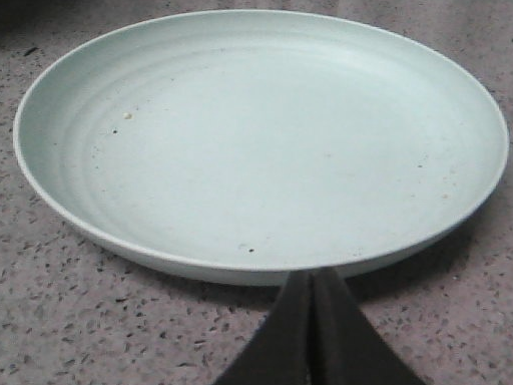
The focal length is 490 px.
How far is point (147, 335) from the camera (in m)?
0.152
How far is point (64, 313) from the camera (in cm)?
15.6
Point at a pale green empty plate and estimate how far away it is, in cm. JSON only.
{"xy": [253, 132], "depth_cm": 23.7}
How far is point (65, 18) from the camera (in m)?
0.335
